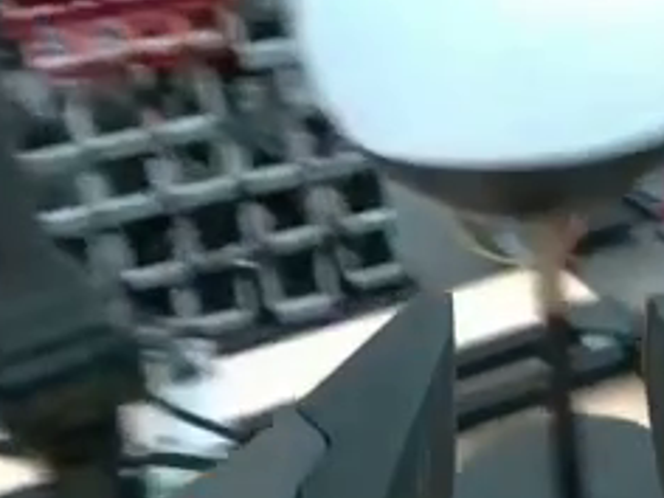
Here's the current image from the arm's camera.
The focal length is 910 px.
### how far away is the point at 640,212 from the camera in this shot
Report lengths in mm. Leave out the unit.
2596

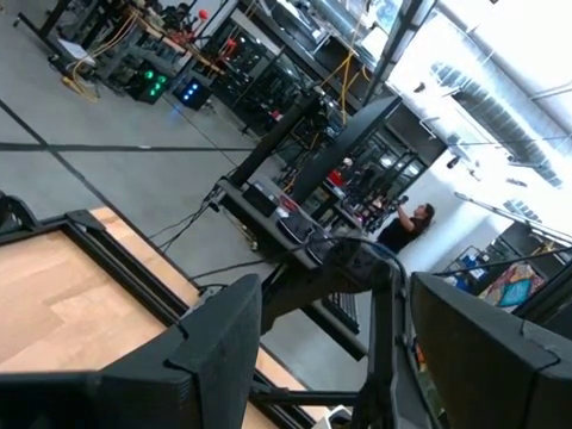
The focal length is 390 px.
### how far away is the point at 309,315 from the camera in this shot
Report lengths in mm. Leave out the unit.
1223

